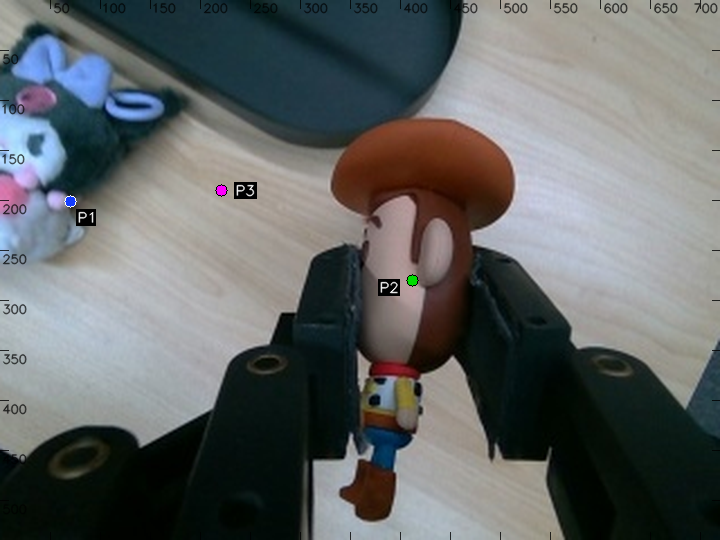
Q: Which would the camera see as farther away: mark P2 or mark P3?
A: mark P3
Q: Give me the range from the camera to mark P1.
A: about 269 millimetres
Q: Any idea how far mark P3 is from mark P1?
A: about 80 millimetres
